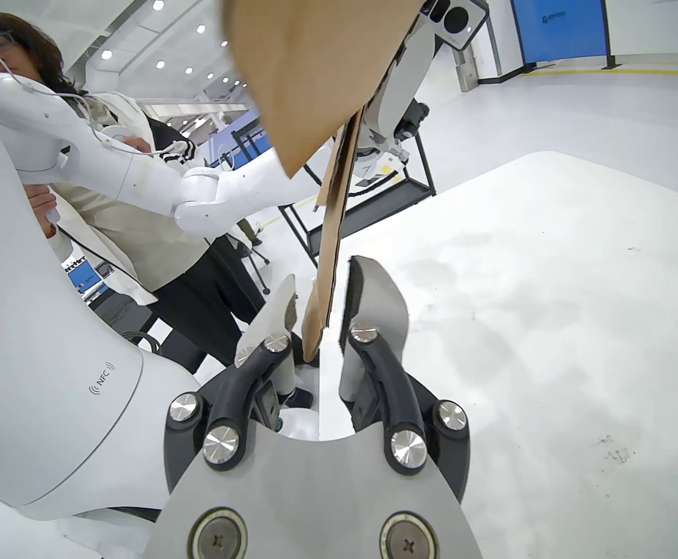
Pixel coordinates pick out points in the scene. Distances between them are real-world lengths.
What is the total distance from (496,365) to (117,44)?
17.689ft

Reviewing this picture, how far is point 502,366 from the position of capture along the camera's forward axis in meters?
0.28

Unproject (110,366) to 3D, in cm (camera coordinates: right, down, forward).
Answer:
(-25.0, 10.0, 29.3)

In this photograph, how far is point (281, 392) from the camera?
88 mm

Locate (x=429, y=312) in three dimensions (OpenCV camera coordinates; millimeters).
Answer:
(156, 52, 385)

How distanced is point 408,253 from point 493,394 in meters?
0.30

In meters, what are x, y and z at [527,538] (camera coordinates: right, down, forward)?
(0.157, 0.199, 0.175)

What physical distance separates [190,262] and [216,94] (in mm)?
5512

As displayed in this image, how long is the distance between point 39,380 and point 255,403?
29.3 cm

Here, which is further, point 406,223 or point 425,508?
point 406,223

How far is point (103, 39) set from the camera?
298.4 centimetres

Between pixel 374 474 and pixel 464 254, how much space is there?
0.45 m

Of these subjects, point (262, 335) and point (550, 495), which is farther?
point (550, 495)

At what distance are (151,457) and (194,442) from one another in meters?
0.33

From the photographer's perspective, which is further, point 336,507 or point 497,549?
point 497,549

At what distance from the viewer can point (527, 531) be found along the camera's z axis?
0.18 m

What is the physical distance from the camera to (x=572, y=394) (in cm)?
22.7

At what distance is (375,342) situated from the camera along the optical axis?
8.6cm

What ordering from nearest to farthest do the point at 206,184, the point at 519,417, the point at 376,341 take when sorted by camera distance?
the point at 376,341 → the point at 519,417 → the point at 206,184

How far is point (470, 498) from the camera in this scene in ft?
0.70

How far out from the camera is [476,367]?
0.29 meters

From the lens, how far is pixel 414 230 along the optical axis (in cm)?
56.4

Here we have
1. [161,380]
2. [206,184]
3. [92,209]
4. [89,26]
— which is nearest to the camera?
[161,380]
